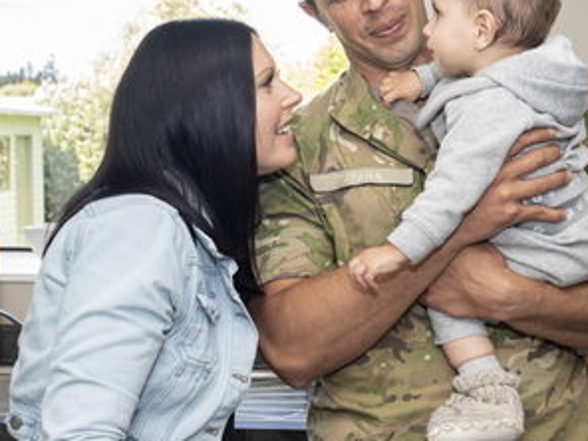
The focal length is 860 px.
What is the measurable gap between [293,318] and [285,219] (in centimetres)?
18

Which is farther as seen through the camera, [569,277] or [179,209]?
[569,277]

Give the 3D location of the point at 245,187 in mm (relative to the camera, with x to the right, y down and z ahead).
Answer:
(-66, -44, 1143)

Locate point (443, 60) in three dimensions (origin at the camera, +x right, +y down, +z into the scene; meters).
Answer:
(0.23, -0.25, 1.35)

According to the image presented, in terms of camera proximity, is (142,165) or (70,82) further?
(70,82)

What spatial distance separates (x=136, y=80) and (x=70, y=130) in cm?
168

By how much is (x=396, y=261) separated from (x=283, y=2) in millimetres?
1665

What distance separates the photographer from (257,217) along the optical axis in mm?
1352

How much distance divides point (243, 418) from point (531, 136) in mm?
865

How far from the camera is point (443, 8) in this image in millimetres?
1339

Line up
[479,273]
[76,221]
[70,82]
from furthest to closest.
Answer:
[70,82] > [479,273] > [76,221]

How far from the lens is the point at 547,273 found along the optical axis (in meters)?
1.27

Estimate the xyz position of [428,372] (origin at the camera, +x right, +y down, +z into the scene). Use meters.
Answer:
(0.20, 0.23, 1.29)

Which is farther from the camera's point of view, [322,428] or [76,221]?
[322,428]

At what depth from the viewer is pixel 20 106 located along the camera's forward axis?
2.71 meters

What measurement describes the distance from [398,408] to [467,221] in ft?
0.95

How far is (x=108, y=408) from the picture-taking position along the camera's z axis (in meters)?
0.87

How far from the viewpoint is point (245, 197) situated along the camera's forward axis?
1152 millimetres

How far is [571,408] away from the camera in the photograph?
1.31 m

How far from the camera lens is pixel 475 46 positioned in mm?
1318

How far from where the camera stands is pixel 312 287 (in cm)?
124

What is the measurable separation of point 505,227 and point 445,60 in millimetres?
281

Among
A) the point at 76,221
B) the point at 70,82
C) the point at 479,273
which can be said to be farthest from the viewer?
the point at 70,82
